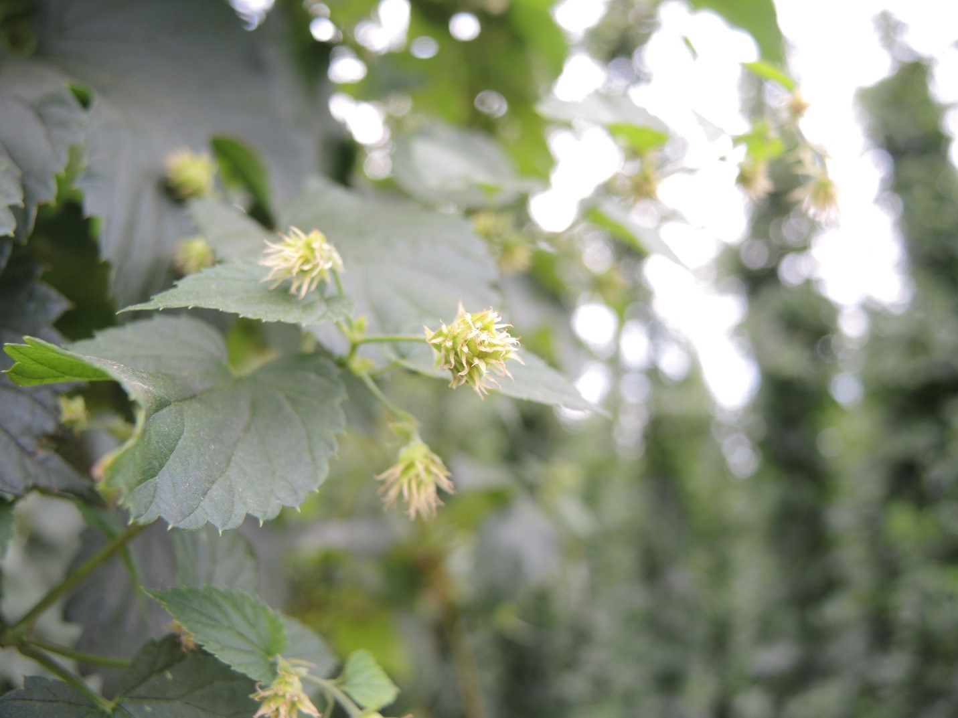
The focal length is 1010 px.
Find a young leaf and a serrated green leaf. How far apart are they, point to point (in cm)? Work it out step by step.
Young leaf: pixel (249, 296), depth ≈ 19.2 cm
Serrated green leaf: pixel (211, 423), depth ≈ 18.9 cm
Difference across the image ≈ 2.5 cm
Depth difference = 19.2 - 18.9 = 0.3 cm
Distance = sqrt(difference across the image^2 + depth difference^2) = sqrt(2.5^2 + 0.3^2) = 2.5 cm
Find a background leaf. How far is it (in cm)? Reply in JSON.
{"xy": [230, 626], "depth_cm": 19.4}
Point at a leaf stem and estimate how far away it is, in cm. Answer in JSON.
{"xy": [75, 653], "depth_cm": 21.2}
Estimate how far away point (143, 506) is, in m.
0.17
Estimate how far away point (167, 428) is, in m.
0.18
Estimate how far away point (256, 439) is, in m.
0.19
